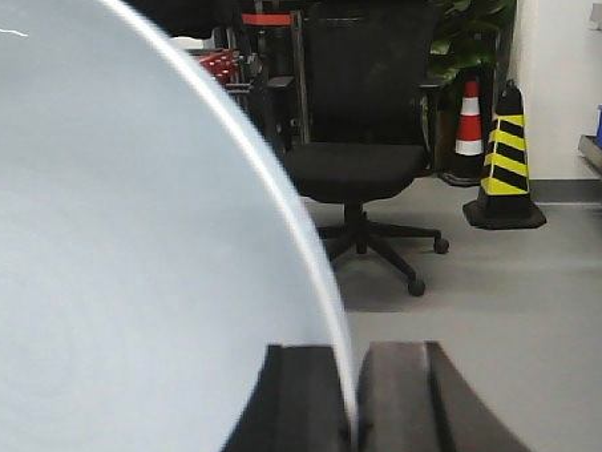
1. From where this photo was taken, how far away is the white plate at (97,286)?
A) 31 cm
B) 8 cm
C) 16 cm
C
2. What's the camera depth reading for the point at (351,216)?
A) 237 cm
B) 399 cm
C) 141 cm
A
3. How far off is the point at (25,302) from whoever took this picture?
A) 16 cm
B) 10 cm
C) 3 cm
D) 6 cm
A
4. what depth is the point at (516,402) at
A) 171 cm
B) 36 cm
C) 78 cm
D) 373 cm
A
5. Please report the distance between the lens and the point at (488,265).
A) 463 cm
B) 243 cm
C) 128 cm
B
